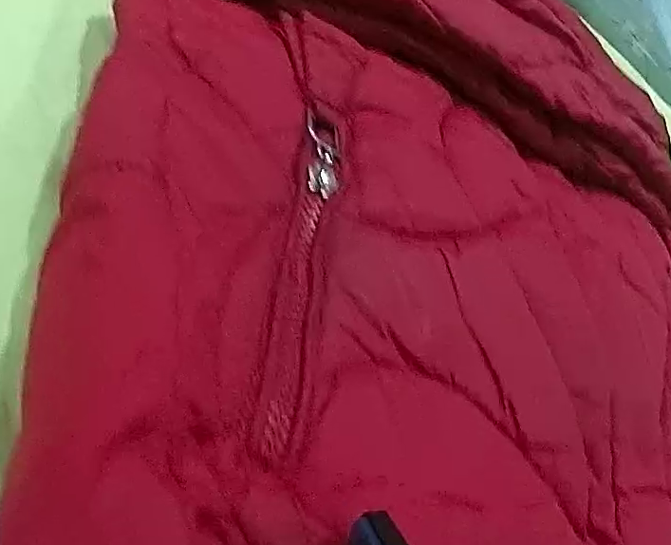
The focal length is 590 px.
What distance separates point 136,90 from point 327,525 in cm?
13.2

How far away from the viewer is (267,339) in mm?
146

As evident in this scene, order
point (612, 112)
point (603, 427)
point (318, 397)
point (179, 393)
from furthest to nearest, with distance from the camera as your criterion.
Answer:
1. point (612, 112)
2. point (603, 427)
3. point (318, 397)
4. point (179, 393)

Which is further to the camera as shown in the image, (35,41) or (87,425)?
(35,41)

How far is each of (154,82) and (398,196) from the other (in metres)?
0.099

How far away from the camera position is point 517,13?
0.349 metres

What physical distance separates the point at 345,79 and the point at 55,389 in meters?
0.190

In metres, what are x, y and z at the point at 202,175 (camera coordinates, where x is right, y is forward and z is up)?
(-0.036, 0.159, 0.027)

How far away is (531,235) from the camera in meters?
0.273

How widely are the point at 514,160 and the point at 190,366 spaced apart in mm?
243

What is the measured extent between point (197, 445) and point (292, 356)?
4.3 cm

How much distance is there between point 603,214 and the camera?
1.187ft

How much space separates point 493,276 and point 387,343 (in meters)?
0.074

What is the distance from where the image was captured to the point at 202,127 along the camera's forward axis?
173mm

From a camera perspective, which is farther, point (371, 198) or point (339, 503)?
point (371, 198)

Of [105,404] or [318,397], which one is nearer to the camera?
[105,404]

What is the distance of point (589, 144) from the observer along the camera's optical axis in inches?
14.18

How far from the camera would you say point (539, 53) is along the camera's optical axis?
33.7 centimetres

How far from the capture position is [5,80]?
188 millimetres

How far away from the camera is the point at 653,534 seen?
0.723ft

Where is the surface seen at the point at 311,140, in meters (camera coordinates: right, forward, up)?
(-0.007, 0.213, 0.049)

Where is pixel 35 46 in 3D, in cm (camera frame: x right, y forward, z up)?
(-11.6, 20.6, 9.8)

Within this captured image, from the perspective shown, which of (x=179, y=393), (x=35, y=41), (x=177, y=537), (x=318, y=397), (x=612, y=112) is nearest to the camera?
(x=177, y=537)
